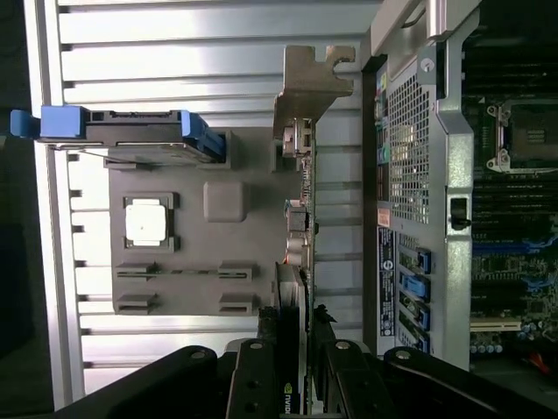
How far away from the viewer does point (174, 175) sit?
37.6 cm

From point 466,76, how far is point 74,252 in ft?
1.527

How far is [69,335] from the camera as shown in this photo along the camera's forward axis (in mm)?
396

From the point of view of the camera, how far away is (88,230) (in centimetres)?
38.8

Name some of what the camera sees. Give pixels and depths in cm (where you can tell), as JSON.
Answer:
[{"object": "drive", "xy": [130, 134], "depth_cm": 22.6}, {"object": "gpu", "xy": [296, 219]}, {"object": "holder", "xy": [248, 237], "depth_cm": 38.1}]

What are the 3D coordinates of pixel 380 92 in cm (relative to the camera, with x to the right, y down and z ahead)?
(10.1, -11.6, 34.4)

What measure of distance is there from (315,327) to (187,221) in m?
0.273

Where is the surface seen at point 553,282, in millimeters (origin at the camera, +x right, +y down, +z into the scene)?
(294, 78, 365)

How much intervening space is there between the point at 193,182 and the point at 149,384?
0.307m

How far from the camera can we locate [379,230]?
0.367 m

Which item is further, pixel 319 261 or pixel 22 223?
pixel 22 223

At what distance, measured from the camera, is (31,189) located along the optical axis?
130.9 cm

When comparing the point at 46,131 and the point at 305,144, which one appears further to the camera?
the point at 46,131

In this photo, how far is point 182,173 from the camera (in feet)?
1.232

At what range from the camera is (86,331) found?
1.298 ft

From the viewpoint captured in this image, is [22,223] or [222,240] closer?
[222,240]

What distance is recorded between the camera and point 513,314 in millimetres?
367
